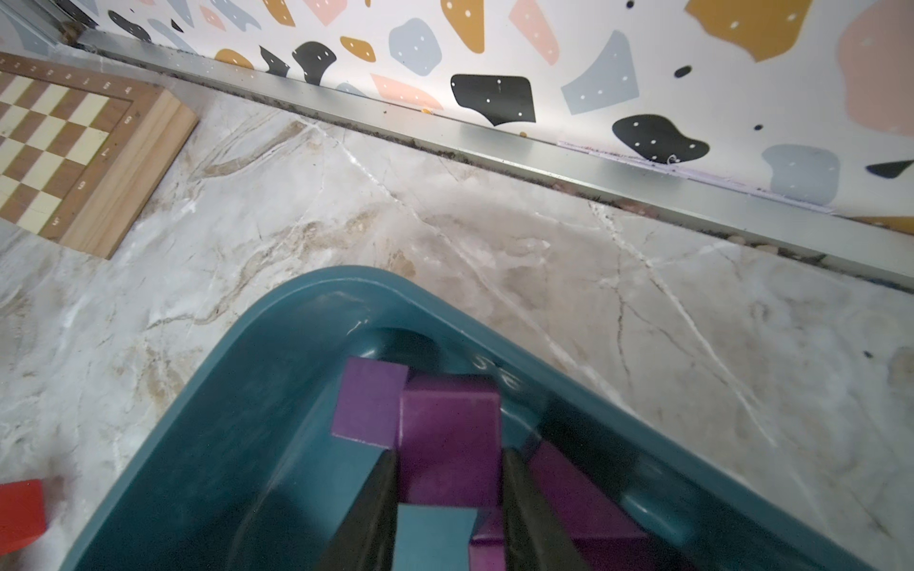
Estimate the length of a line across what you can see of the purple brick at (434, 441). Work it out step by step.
Real size: about 2.9 cm
Endpoints: (399, 441), (500, 441)
Apparent size = 500 - 399 = 101 px
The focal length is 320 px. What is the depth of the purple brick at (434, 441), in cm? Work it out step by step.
Distance from the camera = focal length * real size / apparent size = 320 * 2.9 / 101 = 9.2 cm
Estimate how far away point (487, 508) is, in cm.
8.7
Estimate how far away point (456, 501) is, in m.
0.088
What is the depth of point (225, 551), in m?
0.141
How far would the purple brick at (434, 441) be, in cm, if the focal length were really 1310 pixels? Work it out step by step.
Distance from the camera = focal length * real size / apparent size = 1310 * 2.9 / 101 = 37.6 cm
